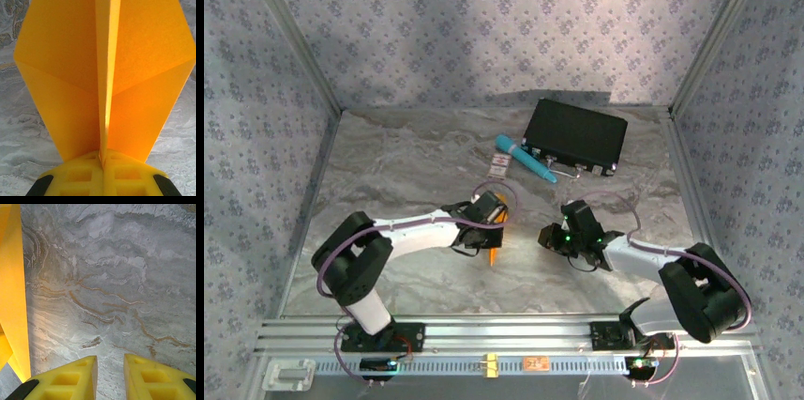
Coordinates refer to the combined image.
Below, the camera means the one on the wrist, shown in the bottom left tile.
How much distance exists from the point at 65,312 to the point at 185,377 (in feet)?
0.379

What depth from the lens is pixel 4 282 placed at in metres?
0.154

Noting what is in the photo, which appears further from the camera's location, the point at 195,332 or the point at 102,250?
the point at 102,250

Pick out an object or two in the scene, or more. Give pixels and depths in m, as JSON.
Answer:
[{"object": "paper", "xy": [8, 285], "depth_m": 0.156}]

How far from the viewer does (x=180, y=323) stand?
87 mm

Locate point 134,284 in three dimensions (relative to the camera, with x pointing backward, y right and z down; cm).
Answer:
(-10.4, 2.4, -1.1)

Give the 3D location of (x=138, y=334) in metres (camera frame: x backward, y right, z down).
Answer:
(-0.105, 0.027, 0.022)

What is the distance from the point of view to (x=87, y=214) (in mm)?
127

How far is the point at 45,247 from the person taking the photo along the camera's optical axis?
16.8 centimetres

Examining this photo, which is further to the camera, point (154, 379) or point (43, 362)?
point (43, 362)

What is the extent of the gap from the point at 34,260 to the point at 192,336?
0.170m

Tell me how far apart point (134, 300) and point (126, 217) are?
0.182ft

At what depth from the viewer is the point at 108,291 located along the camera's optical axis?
0.118 metres

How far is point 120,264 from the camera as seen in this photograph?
0.361 ft

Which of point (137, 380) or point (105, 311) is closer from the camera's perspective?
point (137, 380)

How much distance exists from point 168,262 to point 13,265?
0.137 meters

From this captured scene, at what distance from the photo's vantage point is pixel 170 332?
3.57 inches

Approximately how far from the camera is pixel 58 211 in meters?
0.150
